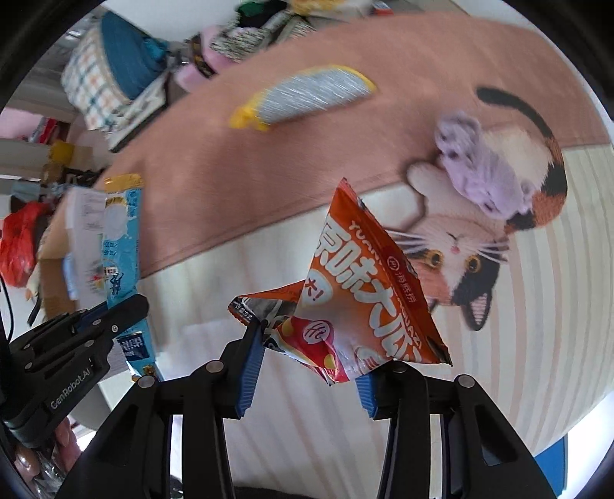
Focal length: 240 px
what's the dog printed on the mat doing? It's a cat, not a dog.
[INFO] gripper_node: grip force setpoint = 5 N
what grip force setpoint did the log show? The grip force setpoint was 5 N.
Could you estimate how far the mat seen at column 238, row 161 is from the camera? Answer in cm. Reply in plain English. 23.3 centimeters.
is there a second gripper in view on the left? Yes, another black gripper is visible on the left side.
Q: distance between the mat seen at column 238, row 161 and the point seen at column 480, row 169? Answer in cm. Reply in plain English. Somewhere around 23.5 centimeters.
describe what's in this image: A black gripper with blue fingertips holds an orange snack bag over a cat-print surface, with a crumpled purple cloth, a silver-and-yellow packet and a blue packet held by another gripper nearby.
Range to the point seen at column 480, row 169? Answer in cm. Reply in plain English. It's about 14.3 centimeters away.
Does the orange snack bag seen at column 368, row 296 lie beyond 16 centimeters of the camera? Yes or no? No
